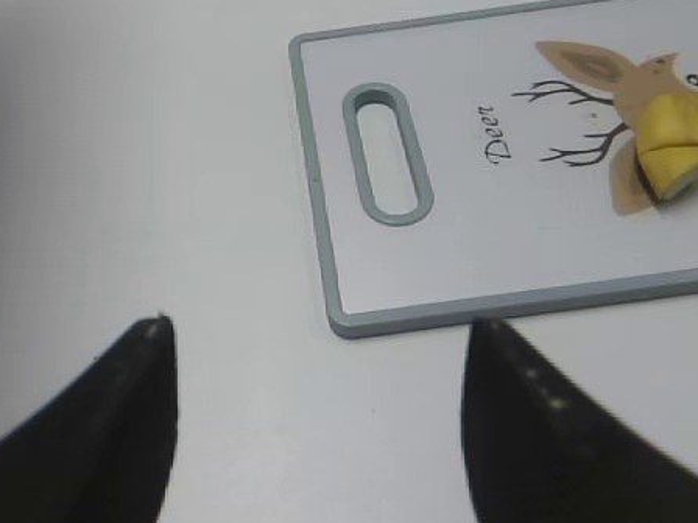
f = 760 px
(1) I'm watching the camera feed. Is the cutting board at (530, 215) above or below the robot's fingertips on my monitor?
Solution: above
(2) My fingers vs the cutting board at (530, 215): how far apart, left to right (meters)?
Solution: right: 0.117 m
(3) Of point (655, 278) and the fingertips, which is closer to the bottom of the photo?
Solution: the fingertips
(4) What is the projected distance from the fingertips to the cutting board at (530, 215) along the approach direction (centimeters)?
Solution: 27.9 cm
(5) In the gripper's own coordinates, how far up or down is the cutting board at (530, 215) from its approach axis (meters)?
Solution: down: 0.095 m
